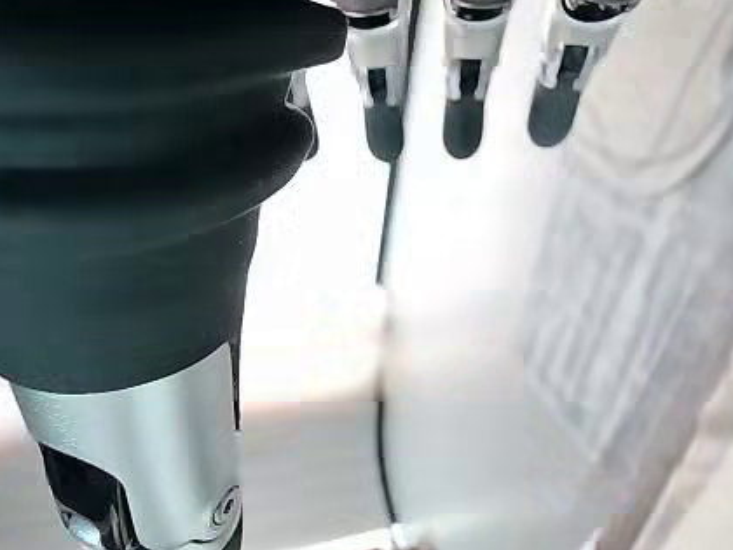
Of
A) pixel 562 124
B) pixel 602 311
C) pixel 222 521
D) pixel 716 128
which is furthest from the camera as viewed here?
pixel 602 311

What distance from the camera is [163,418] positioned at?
0.204 ft

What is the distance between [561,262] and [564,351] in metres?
0.198

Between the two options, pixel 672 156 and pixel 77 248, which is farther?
pixel 672 156

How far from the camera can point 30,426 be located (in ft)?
0.207

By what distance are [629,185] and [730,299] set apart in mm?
278

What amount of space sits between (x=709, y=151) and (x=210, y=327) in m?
0.951

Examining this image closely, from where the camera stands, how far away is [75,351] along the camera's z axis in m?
0.057

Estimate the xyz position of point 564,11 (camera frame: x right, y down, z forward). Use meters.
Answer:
(0.052, -0.069, 0.144)

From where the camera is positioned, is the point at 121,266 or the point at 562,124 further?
the point at 562,124

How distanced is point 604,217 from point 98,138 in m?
1.116

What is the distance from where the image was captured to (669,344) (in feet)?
3.001

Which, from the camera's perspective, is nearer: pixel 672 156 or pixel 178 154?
pixel 178 154

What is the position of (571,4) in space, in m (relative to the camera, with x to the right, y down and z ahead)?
(0.053, -0.069, 0.140)

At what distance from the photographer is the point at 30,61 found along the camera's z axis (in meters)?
0.045

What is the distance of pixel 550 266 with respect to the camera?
122.2 centimetres

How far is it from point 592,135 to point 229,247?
1.142m

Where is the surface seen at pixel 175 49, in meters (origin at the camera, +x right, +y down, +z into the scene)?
(-0.017, -0.020, 0.050)

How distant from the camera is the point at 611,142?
1.022 m

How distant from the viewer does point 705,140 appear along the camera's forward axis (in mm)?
824

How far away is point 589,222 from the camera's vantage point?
3.581 ft

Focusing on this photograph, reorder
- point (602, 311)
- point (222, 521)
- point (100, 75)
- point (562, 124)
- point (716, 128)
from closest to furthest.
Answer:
point (100, 75) → point (222, 521) → point (562, 124) → point (716, 128) → point (602, 311)
